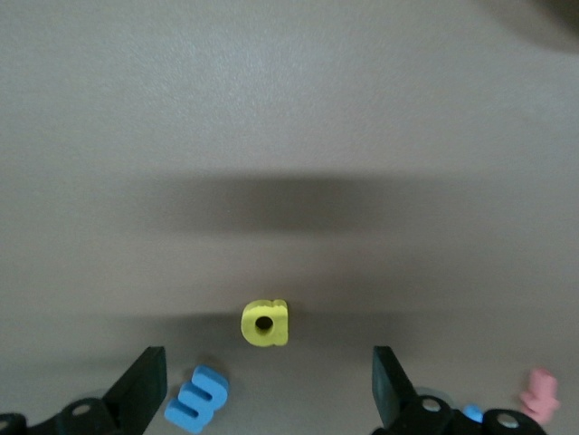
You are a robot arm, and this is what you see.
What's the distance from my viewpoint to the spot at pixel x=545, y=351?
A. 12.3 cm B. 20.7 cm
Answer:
B.
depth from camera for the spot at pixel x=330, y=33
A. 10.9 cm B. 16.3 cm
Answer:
B.
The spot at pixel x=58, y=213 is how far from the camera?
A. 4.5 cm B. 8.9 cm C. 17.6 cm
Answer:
C.
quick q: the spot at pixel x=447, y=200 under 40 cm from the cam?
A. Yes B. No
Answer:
A.
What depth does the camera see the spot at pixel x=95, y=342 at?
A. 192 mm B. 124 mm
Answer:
A.
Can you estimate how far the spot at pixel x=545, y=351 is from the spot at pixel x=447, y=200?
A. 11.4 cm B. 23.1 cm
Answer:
A.
